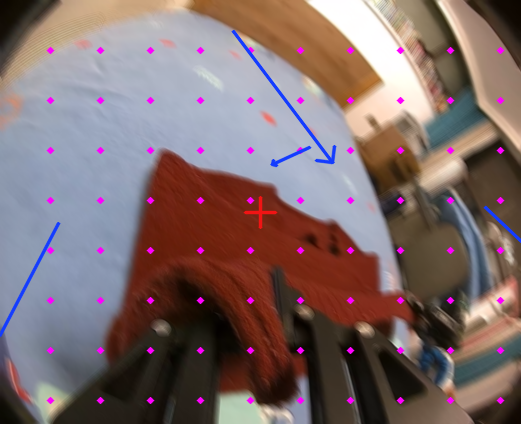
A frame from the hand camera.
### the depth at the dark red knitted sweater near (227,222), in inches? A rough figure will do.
10 inches

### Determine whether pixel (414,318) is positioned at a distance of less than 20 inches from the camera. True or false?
true

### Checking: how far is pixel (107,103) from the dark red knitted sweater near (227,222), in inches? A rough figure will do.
12 inches

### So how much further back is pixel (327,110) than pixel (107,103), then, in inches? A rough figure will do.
37 inches

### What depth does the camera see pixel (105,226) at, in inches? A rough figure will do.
7 inches

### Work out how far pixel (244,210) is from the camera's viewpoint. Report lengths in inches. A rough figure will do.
11 inches

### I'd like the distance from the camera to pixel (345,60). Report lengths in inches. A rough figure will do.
46 inches

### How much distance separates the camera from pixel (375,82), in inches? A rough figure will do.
50 inches

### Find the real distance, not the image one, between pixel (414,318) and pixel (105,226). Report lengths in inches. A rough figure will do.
22 inches

